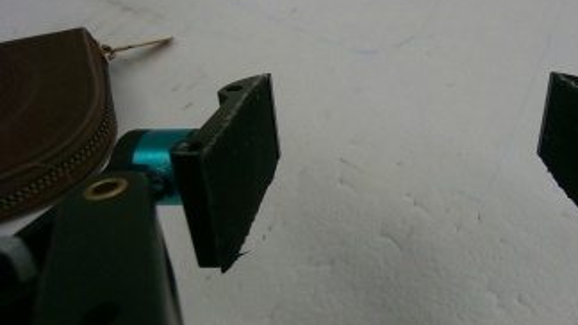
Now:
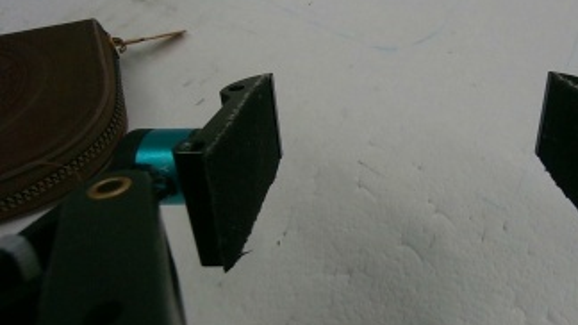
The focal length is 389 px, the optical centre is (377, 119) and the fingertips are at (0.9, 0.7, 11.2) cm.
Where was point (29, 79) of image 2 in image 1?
[20, 86]
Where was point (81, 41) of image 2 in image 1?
[71, 49]
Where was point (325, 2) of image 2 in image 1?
[308, 9]
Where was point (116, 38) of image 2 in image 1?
[105, 45]
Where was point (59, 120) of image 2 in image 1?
[51, 124]
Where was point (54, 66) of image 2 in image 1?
[45, 73]
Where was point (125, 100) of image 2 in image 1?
[115, 105]
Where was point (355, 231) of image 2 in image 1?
[337, 224]
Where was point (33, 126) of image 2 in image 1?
[26, 130]
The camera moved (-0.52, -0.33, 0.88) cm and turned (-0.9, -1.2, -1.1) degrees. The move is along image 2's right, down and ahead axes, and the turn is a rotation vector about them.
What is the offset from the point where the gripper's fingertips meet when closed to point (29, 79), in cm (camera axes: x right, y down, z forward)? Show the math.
Same point in image 1: (20, 86)
Lens distortion: small
Corrected for the turn = (20, 86) rotated by (0.9, 1.2, 1.1) degrees = (35, 74)
Disparity in x = 35 − 29 = 6 px, too small to triangulate
Depth ≈ 15.7 cm
Right of the camera ≈ -14.2 cm
Down from the camera ≈ -1.6 cm
From the fingertips = (right, down, depth) − fingertips = (-14.2, -1.6, 15.7) − (0.9, 0.7, 11.2) = (-15.1, -2.3, 4.5) cm
Between the fingers? no
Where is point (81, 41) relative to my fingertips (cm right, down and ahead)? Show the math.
Same point in image 1: (71, 49)
Lens distortion: small
Corrected for the turn = (71, 49) rotated by (0.9, 1.2, 1.1) degrees = (85, 38)
Disparity in x = 85 − 81 = 4 px, too small to triangulate
Depth ≈ 17.2 cm
Right of the camera ≈ -13.3 cm
Down from the camera ≈ -3.4 cm
From the fingertips = (right, down, depth) − fingertips = (-13.3, -3.4, 17.2) − (0.9, 0.7, 11.2) = (-14.2, -4.1, 6.0) cm
Between the fingers? no
